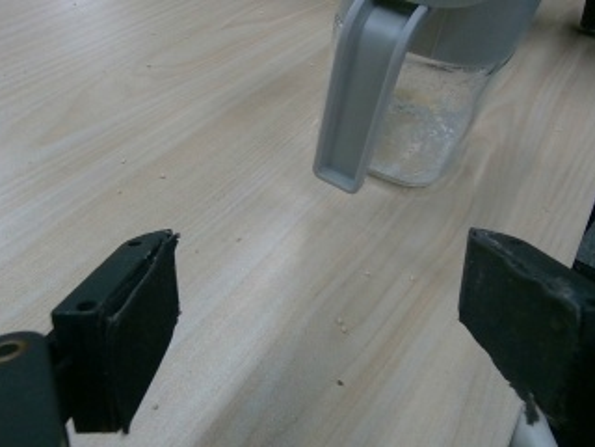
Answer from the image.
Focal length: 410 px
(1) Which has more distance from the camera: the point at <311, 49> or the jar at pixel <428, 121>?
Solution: The point at <311, 49>.
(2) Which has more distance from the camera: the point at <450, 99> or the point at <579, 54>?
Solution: The point at <579, 54>.
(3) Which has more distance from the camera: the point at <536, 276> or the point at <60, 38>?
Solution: The point at <60, 38>.
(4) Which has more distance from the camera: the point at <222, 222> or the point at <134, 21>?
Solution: The point at <134, 21>.
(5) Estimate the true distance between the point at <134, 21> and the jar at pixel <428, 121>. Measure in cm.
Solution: 22.9 centimeters.
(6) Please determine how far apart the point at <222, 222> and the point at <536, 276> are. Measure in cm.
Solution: 13.1 centimeters.
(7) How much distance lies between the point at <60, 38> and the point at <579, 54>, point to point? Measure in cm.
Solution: 37.8 centimeters.
